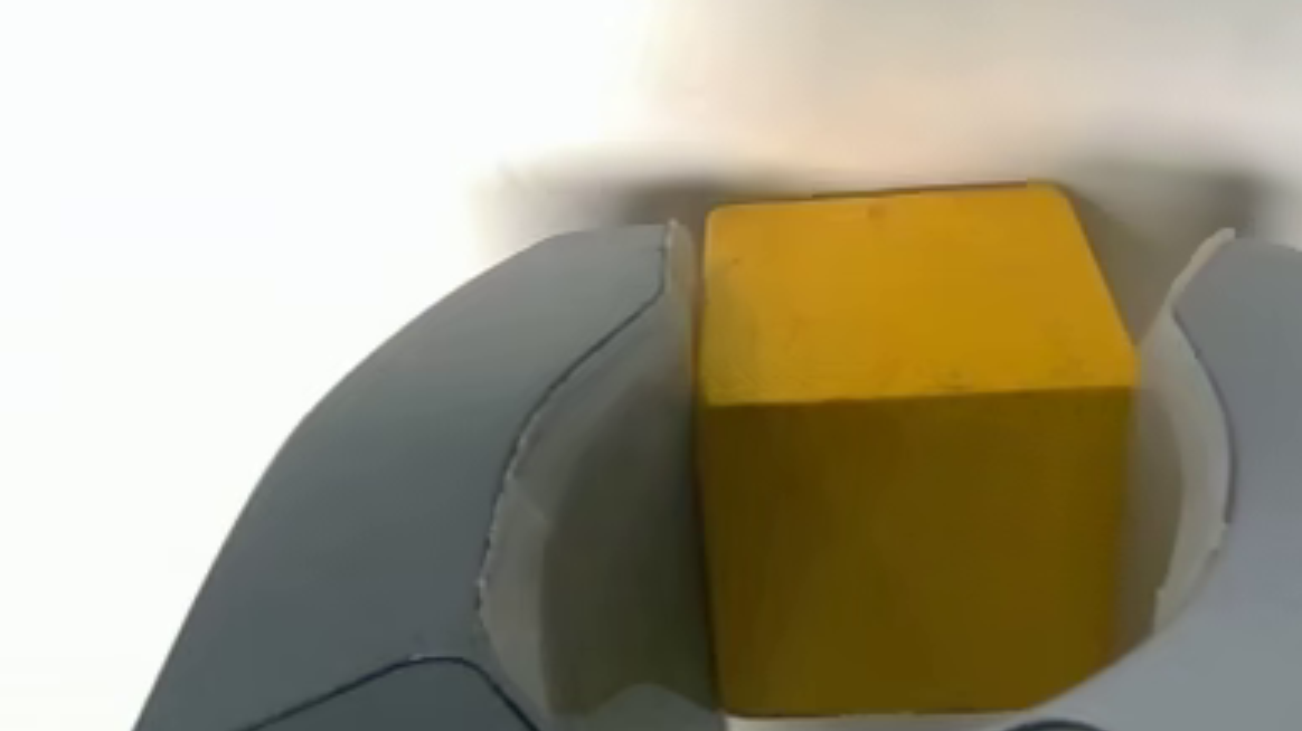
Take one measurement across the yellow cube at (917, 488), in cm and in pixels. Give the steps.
True span ≈ 5.6 cm
Edges: (910, 191), (923, 711)
Span in the image = √((923 - 910)² + (711 - 191)²) = 520 px
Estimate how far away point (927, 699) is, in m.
0.126
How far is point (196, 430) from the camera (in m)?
0.176
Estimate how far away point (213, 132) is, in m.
0.151
